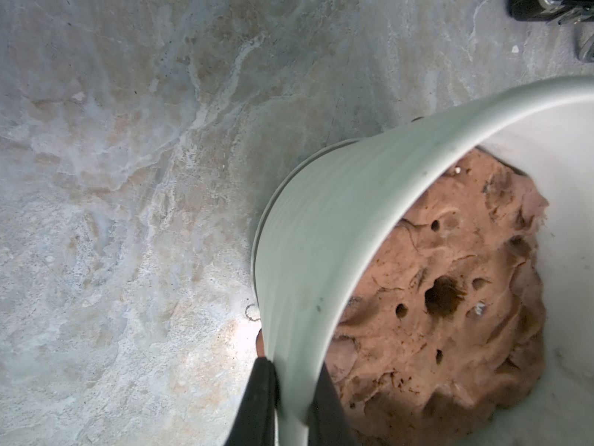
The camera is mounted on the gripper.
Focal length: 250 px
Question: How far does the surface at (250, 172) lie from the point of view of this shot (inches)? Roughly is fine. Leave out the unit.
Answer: 9

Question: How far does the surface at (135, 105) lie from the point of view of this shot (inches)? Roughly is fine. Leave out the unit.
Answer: 8

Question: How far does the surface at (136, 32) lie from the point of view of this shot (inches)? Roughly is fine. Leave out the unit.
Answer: 7

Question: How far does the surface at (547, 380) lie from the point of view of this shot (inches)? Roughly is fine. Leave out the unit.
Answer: 6

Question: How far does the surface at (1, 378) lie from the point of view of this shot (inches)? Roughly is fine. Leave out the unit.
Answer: 8

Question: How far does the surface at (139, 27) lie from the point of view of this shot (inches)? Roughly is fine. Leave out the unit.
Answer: 7

